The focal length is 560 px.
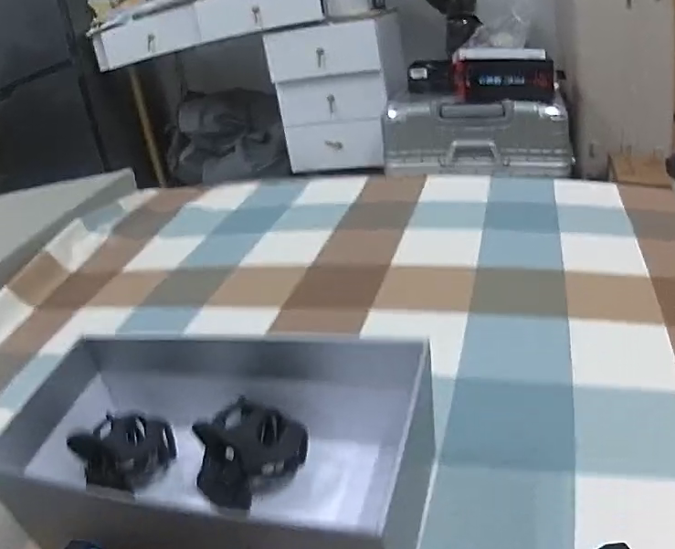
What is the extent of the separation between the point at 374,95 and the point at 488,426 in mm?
1486

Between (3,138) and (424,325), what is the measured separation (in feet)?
7.25

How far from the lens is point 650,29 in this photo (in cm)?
124.2

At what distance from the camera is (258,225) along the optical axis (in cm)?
53.7

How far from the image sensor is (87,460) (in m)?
0.24

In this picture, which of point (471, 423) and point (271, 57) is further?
point (271, 57)

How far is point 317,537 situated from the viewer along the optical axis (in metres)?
0.15

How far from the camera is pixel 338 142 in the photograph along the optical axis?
1.72m

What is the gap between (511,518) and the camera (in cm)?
21.2

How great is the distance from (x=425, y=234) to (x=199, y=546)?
0.34 meters

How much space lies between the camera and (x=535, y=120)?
1.28 metres

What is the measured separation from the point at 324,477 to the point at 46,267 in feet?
1.32

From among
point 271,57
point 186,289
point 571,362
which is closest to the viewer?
point 571,362

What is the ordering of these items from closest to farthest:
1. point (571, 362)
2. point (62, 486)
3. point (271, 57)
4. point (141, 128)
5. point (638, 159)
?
1. point (62, 486)
2. point (571, 362)
3. point (638, 159)
4. point (271, 57)
5. point (141, 128)

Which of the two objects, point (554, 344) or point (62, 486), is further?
point (554, 344)

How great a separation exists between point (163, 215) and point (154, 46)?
1.35m

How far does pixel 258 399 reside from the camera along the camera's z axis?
265 mm

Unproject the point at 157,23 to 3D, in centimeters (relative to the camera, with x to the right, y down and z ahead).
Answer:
(-57.1, -83.5, 163.5)

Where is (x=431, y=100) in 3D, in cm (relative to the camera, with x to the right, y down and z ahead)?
(23.8, -46.2, 141.0)

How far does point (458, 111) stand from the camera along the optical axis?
4.376 ft

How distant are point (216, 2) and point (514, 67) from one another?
89.2 cm

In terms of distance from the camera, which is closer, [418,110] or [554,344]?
[554,344]

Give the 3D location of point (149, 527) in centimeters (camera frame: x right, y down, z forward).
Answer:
(-6.8, 8.7, 17.7)
